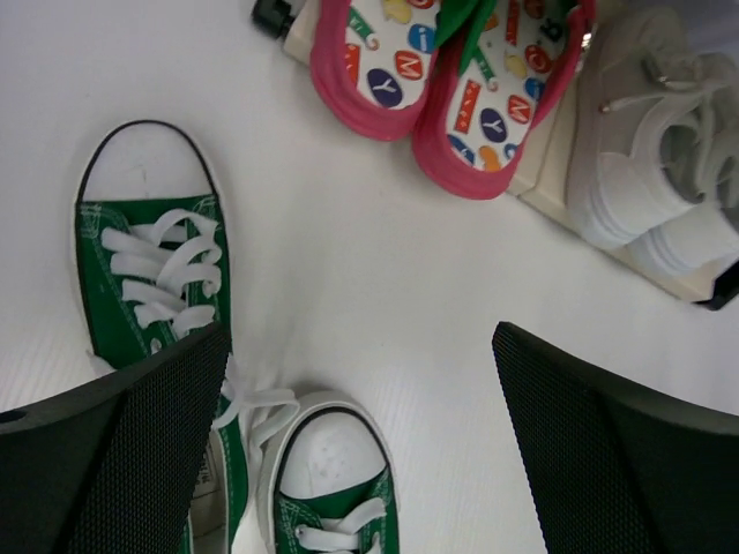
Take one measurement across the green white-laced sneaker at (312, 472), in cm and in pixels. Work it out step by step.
Real span ≈ 8.4 cm
Endpoints: (261, 472), (392, 472)
Span in pixels = 392 − 261 = 131 px
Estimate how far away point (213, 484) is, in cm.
23.2
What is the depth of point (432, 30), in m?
0.311
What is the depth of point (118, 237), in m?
0.238
